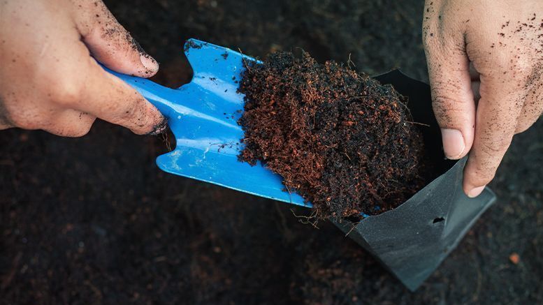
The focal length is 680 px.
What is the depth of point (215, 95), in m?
0.338
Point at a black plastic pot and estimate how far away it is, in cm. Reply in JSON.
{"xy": [426, 210], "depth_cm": 32.7}
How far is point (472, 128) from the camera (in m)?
0.323
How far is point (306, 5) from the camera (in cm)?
45.4
